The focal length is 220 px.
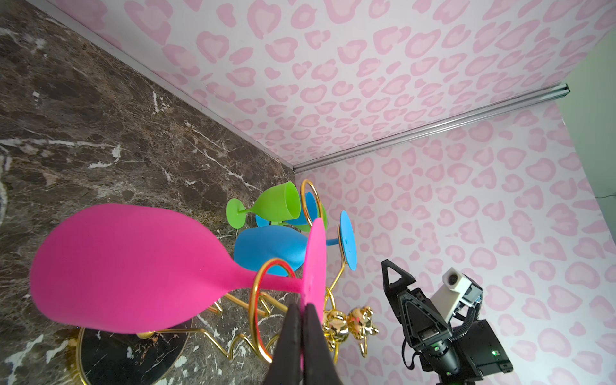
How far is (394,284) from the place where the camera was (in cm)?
44.2

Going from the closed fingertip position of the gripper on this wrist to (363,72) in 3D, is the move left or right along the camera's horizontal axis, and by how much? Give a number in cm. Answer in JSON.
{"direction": "right", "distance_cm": 16.1}

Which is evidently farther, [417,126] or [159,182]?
[417,126]

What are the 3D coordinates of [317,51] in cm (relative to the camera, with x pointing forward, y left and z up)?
(46.2, -3.9, 28.2)

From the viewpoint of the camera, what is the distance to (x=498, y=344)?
0.353 metres

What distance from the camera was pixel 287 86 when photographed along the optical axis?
543 millimetres

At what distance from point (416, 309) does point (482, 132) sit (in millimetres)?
739

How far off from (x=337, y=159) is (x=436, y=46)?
20.30 inches

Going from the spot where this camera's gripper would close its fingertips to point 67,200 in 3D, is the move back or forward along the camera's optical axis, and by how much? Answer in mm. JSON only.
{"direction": "forward", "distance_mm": 179}

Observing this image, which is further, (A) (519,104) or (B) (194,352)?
(A) (519,104)

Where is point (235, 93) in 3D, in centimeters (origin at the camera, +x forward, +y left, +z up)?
(53.7, 16.0, 23.0)

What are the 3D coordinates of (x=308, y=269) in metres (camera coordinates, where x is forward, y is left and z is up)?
(0.107, -0.004, -0.036)

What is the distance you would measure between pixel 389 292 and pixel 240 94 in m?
0.548

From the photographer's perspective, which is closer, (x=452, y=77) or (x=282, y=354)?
(x=282, y=354)

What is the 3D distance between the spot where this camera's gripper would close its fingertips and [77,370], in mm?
333

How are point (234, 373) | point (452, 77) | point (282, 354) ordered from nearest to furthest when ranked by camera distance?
point (282, 354)
point (234, 373)
point (452, 77)

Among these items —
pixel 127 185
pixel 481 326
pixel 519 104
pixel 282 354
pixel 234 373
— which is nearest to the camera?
pixel 282 354

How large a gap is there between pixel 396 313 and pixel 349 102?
52.2cm

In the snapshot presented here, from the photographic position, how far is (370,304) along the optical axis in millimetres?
842

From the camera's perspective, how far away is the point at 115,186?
0.325 meters

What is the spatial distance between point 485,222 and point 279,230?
0.791 metres

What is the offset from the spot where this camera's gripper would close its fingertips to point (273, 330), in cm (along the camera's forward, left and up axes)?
(51.0, 7.3, -31.2)

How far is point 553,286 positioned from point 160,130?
44.35 inches

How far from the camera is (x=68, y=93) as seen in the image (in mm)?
296

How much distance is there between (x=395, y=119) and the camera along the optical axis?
0.763 metres

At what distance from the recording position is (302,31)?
16.30 inches

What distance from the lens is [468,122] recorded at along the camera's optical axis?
778 millimetres
